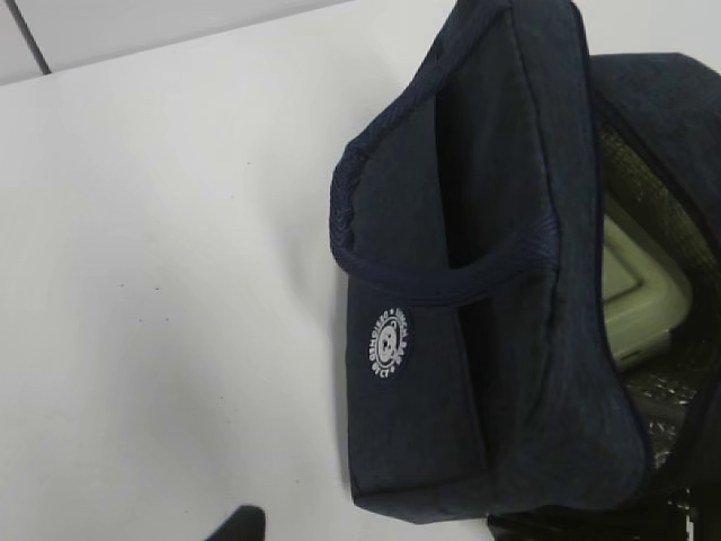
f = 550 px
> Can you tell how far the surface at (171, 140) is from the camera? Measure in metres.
Around 0.249m.
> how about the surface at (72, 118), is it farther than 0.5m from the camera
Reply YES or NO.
NO
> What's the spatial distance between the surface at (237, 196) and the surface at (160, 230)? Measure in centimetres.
approx 3.5cm
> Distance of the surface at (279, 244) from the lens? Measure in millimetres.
The surface at (279, 244) sits about 233mm away.
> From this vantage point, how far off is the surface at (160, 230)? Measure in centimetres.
It's 23.4cm away.
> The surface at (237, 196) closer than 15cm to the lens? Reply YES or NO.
NO
